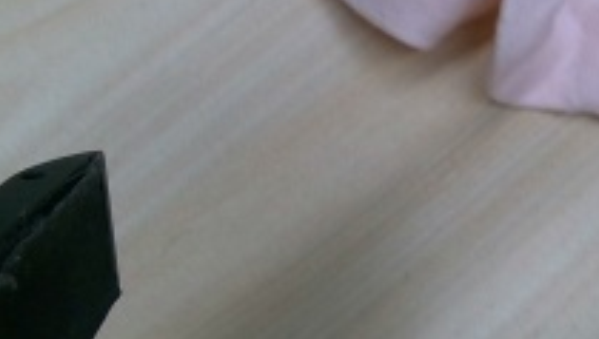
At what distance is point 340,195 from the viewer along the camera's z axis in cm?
17.1

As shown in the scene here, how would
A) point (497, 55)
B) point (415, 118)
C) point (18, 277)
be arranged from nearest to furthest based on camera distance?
1. point (18, 277)
2. point (497, 55)
3. point (415, 118)

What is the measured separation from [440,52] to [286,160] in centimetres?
5.6

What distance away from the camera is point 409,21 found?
16.5 cm

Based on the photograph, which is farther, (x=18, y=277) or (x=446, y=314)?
(x=446, y=314)

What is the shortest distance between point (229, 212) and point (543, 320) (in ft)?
0.30

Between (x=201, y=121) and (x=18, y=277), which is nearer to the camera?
(x=18, y=277)

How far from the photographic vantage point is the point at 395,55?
17.9 centimetres

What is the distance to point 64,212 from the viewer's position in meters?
0.08

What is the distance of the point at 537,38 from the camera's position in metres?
0.16

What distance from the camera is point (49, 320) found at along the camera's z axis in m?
0.08

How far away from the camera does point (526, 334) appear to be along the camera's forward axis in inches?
6.52

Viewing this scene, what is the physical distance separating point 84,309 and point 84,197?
0.01m

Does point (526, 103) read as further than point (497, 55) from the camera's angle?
Yes

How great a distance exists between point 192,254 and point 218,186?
0.063 ft

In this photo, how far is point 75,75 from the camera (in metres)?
0.17

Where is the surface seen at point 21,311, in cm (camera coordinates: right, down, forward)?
(-3.1, 1.6, 7.2)

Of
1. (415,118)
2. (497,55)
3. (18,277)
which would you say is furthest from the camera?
(415,118)

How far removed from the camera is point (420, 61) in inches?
7.07

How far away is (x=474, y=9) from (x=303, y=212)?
0.07 metres

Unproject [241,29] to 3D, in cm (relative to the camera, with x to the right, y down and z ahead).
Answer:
(-1.6, -4.0, 17.9)

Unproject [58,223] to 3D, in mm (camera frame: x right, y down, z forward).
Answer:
(-29, 7, 79)

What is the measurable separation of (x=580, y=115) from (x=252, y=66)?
0.322 feet
